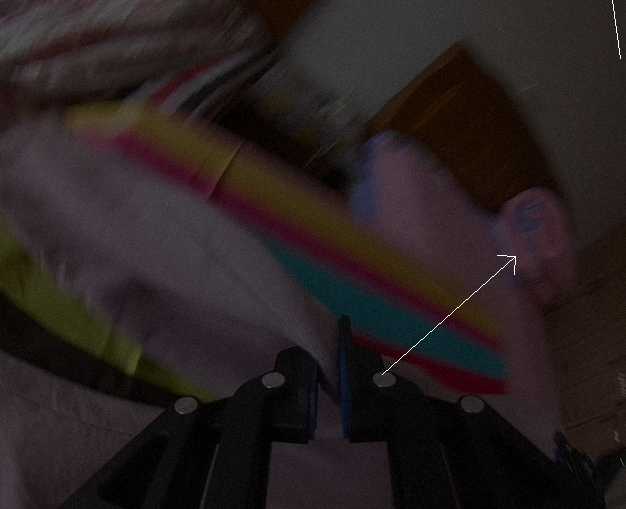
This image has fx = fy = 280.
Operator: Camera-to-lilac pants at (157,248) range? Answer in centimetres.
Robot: 13.9
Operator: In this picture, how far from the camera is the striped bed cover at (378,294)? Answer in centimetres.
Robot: 37.1
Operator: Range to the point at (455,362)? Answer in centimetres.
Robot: 40.7
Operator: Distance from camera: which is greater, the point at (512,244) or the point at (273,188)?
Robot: point at (512,244)
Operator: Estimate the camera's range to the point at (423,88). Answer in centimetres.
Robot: 107.9
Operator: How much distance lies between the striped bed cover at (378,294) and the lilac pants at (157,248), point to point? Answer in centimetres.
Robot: 29.4
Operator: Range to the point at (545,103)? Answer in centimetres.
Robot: 102.5
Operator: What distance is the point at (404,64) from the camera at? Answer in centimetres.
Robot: 108.6
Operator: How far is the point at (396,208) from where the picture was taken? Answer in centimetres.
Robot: 89.1
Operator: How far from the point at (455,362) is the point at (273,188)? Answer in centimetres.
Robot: 39.1
